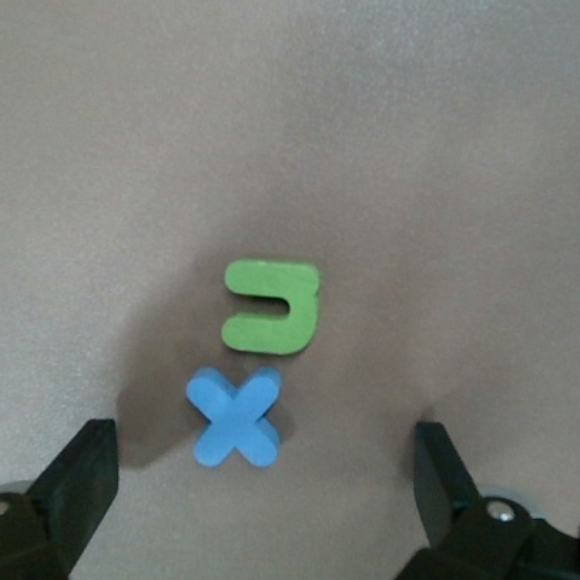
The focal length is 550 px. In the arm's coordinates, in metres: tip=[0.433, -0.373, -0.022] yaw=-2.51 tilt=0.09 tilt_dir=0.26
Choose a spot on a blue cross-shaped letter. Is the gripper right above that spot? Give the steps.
Blue cross-shaped letter: pixel (235, 412)
Going straight down, the gripper lands at: (264, 457)
Gap right in the image ≈ -0.003 m
Gap up in the image ≈ 0.021 m
Image right, in the arm's axes = (cos(yaw), sin(yaw)) = (cos(-2.51), sin(-2.51)) = (-0.807, -0.590)
Image up, in the arm's axes = (-sin(yaw), cos(yaw)) = (0.590, -0.807)
Move = gap right × image right + gap up × image up = -0.003 × (-0.807, -0.590) + 0.021 × (0.590, -0.807) = (0.015, -0.015) m
Goal = tip + move = (0.433, -0.373) + (0.015, -0.015) = (0.448, -0.388) m
Distance to move = √(0.015² + (-0.015)²) = 0.021 m
Lined up (within 0.02 m)? 0.021 ≥ 0.02, so no
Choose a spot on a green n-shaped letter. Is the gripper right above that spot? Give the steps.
Green n-shaped letter: pixel (290, 281)
Going straight down, the gripper lands at: (264, 457)
Gap right in the image ≈ 0.011 m
Gap up in the image ≈ 0.055 m
Image right, in the arm's axes = (cos(yaw), sin(yaw)) = (cos(-2.51), sin(-2.51)) = (-0.807, -0.590)
Image up, in the arm's axes = (-sin(yaw), cos(yaw)) = (0.590, -0.807)
Move = gap right × image right + gap up × image up = 0.011 × (-0.807, -0.590) + 0.055 × (0.590, -0.807) = (0.024, -0.051) m
Goal = tip + move = (0.433, -0.373) + (0.024, -0.051) = (0.457, -0.424) m
Distance to move = √(0.024² + (-0.051)²) = 0.056 m
Lined up (within 0.02 m)? 0.056 ≥ 0.02, so no
